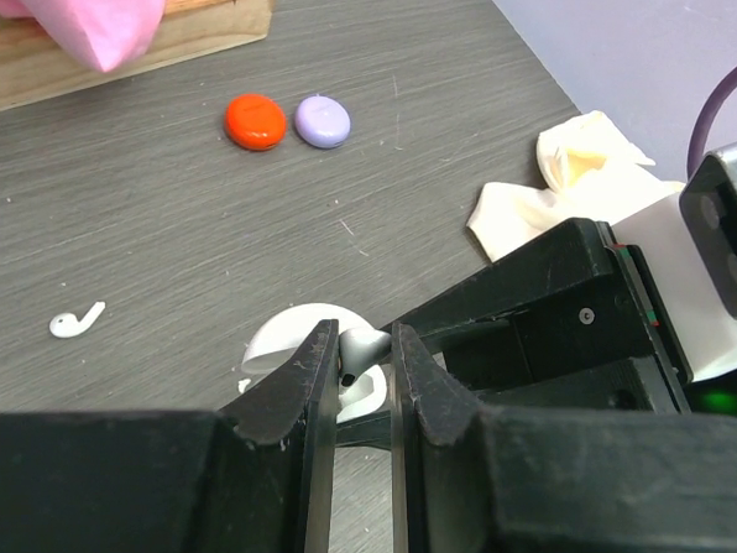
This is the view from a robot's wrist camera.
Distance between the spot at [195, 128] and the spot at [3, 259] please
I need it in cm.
17 cm
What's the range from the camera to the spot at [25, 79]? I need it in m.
Depth: 0.33 m.
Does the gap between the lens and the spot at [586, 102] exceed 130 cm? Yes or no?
No
